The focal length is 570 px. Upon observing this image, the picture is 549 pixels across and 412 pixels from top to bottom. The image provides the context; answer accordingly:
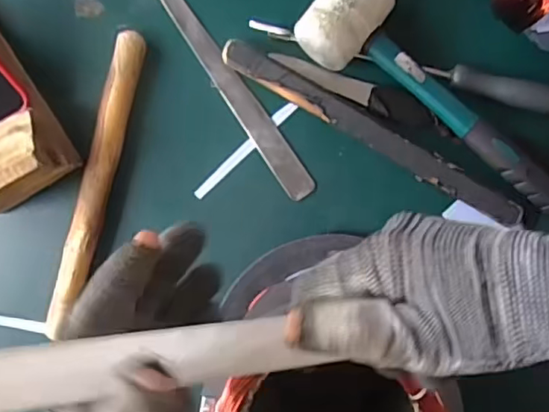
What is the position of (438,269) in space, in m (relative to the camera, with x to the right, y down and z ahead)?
(0.064, 0.025, 0.215)

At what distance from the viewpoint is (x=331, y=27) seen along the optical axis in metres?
0.408

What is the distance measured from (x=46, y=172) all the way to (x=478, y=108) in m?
0.333

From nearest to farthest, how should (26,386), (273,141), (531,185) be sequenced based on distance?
(26,386) < (531,185) < (273,141)

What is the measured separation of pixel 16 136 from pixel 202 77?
143mm

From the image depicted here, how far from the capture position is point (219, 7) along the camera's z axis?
0.470 m

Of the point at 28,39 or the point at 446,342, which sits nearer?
the point at 446,342

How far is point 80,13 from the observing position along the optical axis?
477 mm

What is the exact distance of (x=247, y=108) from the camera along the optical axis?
0.468 m

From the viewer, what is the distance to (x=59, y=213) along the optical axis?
0.487 metres

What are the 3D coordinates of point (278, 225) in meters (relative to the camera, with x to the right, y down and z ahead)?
(0.004, 0.016, 0.474)

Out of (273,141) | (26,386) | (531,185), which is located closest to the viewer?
(26,386)

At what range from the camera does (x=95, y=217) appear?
0.469 meters

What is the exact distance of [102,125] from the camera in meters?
0.464

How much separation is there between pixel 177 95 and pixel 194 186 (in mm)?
74

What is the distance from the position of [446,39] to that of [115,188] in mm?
299

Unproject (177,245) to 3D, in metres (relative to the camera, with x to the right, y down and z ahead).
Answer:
(-0.042, 0.017, 0.254)

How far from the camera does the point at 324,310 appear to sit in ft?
0.713

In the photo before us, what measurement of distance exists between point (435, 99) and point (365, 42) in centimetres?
6.8

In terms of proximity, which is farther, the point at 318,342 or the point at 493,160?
the point at 493,160

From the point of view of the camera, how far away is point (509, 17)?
39.1 centimetres

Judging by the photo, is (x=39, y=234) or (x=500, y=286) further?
(x=39, y=234)

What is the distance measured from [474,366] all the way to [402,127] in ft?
0.862
